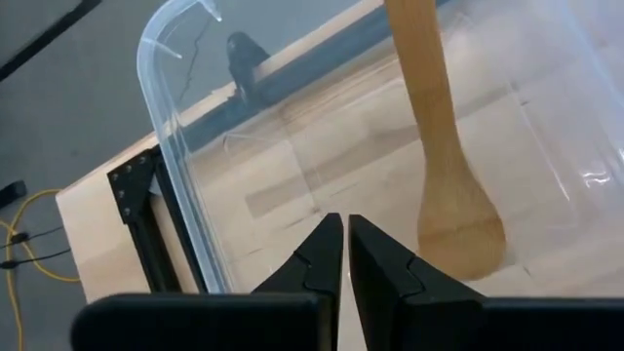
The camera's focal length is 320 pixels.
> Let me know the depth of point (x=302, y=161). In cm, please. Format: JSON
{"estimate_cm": 30}
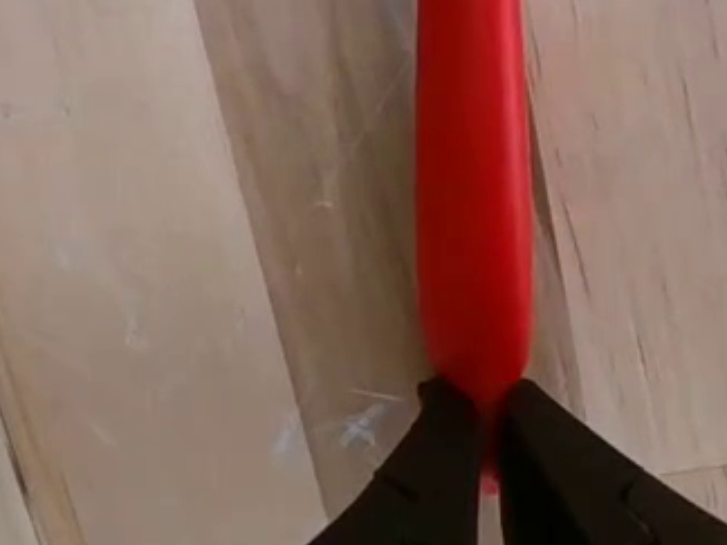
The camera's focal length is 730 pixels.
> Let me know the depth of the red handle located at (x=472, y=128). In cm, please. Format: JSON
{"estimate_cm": 9}
